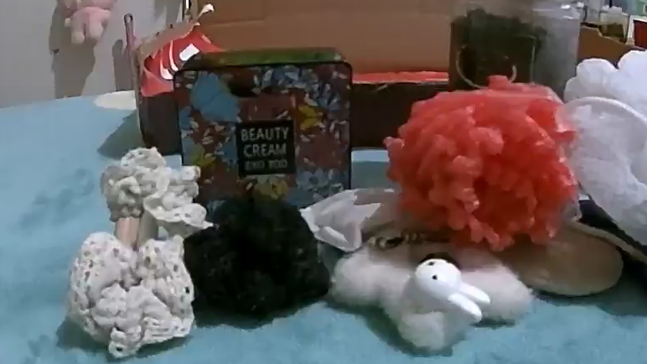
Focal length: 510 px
[request] Work out how far the white rabbit plush at (436,300) is from the camera's viewpoint. Answer in cm. No need to be exact.
[reply] about 13 cm
[request] What distance separates the patterned tin at (264,127) from the camera? Answer in cm. No need to be exact.
[reply] about 19 cm
[request] How broad is the black scrunchie at (256,270)? Answer in cm. No need to be exact.
[reply] about 4 cm
